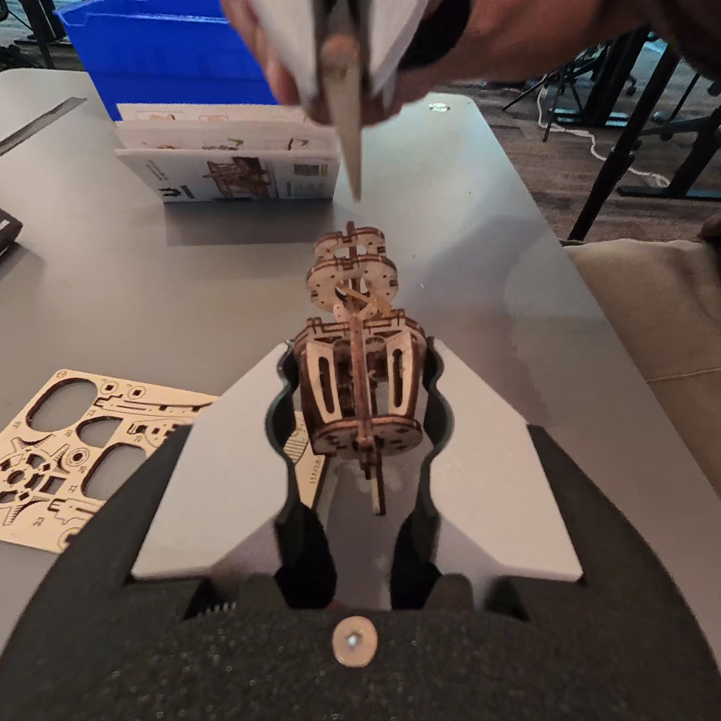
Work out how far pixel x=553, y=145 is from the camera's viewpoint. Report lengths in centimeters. I'd estimate 239.4cm.
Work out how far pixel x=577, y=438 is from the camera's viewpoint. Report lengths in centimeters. The camera is 21.0cm from pixel x=577, y=438.
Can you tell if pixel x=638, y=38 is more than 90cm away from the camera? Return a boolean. true
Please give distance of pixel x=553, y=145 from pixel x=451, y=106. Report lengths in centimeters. Just about 225.0cm.
